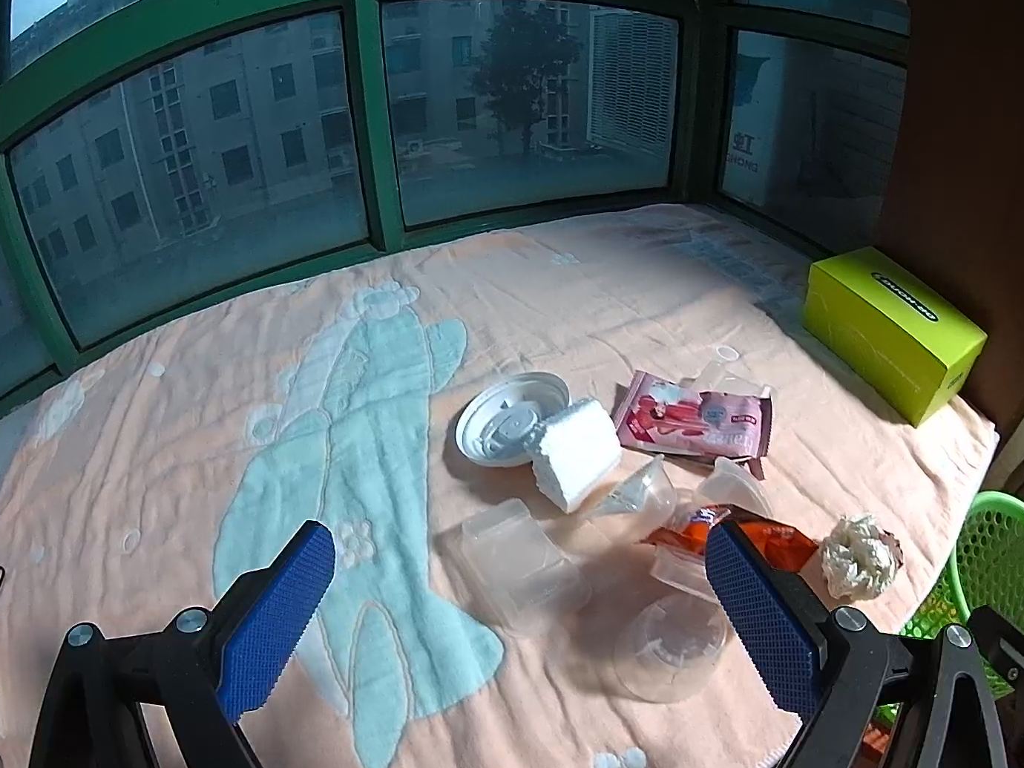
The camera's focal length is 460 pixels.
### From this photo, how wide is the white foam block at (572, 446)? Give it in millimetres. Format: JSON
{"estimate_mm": 69}

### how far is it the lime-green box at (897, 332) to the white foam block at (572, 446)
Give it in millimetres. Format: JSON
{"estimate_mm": 364}

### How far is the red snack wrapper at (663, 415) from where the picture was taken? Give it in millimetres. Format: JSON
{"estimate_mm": 362}

